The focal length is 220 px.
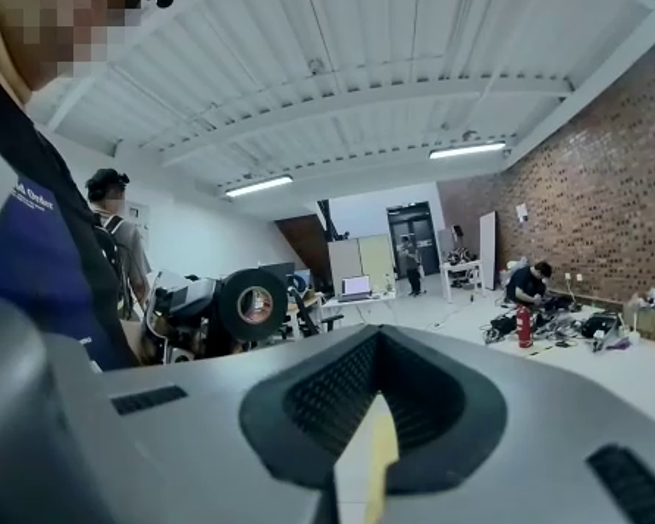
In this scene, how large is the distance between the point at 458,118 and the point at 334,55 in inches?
80.83

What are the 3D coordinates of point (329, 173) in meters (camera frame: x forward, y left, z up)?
(3.849, 0.000, 1.592)

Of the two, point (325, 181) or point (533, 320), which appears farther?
point (325, 181)

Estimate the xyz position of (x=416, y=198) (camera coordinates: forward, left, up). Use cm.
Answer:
(524.4, -228.3, 161.4)

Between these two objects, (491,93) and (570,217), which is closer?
(491,93)

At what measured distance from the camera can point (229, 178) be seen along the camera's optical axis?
4113 millimetres

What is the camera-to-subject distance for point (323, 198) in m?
4.361

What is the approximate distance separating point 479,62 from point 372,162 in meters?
2.386

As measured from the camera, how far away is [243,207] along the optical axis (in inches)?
192.47

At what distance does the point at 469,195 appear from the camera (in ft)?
17.044

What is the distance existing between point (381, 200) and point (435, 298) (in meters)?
2.802

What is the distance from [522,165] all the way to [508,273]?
2122 millimetres

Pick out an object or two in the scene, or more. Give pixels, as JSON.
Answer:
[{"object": "roll", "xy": [256, 303]}]

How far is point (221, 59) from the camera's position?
4.632ft

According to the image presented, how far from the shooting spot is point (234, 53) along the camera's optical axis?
53.78 inches

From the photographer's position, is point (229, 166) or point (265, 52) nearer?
point (265, 52)

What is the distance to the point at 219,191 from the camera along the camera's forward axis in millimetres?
4410

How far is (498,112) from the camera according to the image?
6.640ft
